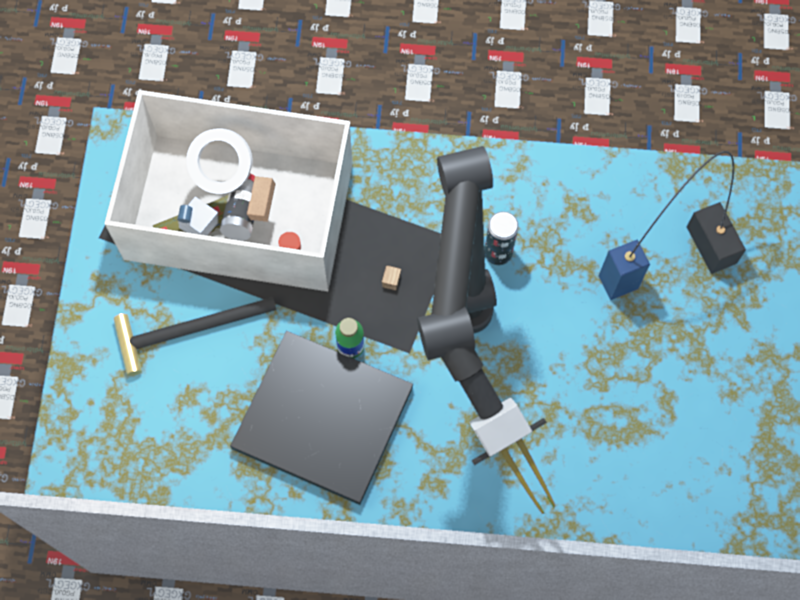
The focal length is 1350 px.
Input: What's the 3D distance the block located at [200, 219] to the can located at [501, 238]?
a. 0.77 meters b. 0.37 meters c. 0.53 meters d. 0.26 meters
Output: c
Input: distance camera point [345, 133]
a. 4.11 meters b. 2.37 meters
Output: b
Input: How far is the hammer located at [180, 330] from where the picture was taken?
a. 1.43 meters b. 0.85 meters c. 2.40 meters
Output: c
